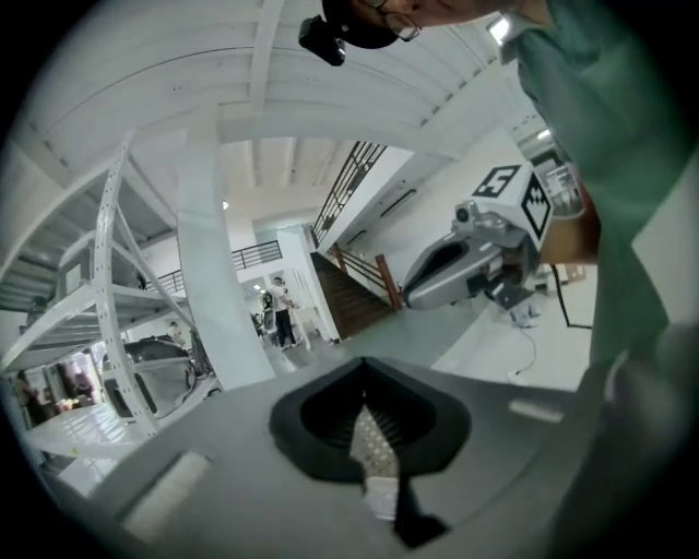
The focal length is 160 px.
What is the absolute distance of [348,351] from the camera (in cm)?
249.7

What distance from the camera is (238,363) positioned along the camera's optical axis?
61.4 cm

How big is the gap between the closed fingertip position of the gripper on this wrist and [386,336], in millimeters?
2676

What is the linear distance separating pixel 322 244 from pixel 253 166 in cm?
399.3

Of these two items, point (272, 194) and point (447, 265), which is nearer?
point (447, 265)

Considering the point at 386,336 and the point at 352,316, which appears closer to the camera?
the point at 386,336

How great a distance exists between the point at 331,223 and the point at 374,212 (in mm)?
1874

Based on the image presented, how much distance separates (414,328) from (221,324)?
2.560 metres

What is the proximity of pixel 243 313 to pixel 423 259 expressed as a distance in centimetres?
87.4

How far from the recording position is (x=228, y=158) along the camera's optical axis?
12.882 feet

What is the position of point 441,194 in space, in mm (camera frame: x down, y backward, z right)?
(-1870, -3178, 1865)

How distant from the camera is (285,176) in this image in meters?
5.820

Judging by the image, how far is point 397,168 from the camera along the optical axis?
8.097 feet

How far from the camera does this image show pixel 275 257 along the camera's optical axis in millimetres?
6240

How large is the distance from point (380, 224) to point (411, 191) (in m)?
1.797

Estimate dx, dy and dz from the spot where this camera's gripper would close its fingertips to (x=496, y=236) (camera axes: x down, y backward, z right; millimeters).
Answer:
(-98, -29, 137)

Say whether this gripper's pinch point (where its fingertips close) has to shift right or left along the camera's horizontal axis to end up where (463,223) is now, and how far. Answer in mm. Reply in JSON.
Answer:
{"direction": "right", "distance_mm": 127}

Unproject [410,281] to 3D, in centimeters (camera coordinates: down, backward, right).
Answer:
(0.2, -17.9, 5.9)

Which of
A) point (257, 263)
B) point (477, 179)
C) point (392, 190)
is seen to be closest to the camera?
point (477, 179)

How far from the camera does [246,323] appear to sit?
0.718 metres

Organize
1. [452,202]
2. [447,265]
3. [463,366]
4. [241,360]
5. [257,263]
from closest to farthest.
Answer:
[447,265]
[241,360]
[463,366]
[452,202]
[257,263]

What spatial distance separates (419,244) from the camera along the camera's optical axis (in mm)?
4098

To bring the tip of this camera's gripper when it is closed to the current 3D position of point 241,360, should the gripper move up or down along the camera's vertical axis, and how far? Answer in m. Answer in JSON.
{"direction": "down", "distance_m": 0.325}

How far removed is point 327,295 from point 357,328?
0.907 meters

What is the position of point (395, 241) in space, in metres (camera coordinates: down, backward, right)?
(-1.113, -4.755, 1.145)

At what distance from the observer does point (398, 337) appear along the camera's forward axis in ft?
7.903
